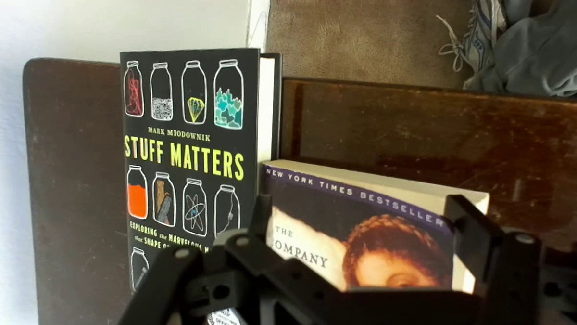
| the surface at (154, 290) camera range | 4 inches |
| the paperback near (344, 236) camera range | 8 inches |
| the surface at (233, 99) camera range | 9 inches |
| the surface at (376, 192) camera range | 7 inches |
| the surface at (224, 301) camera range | 5 inches |
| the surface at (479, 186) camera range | 7 inches |
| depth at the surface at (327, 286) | 3 inches |
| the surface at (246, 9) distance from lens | 45 inches |
